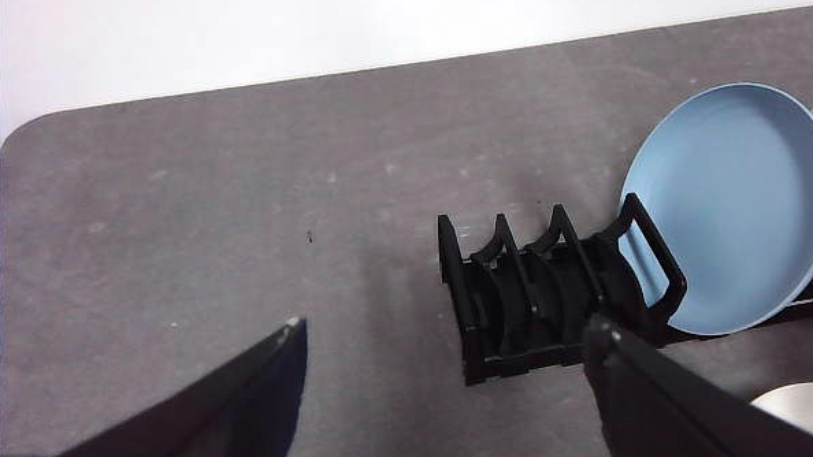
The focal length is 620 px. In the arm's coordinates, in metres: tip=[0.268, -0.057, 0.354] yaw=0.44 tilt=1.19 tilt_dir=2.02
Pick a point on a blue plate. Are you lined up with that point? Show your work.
Blue plate: pixel (731, 205)
Where the gripper would land if lowered straight down: below the image
Offset right in the image ≈ 0.223 m
Offset up in the image ≈ 0.294 m
Image right, in the arm's axes = (cos(yaw), sin(yaw)) = (cos(0.44), sin(0.44)) = (0.905, 0.426)
Image up, in the arm's axes = (-sin(yaw), cos(yaw)) = (-0.426, 0.905)
Move = offset right × image right + offset up × image up = 0.223 × (0.905, 0.426) + 0.294 × (-0.426, 0.905) = (0.077, 0.361) m
Goal = tip + move = (0.268, -0.057) + (0.077, 0.361) = (0.345, 0.304) m
Distance to move = √(0.077² + 0.361²) = 0.369 m
Lined up (within 0.02 m)? 0.369 ≥ 0.02, so no
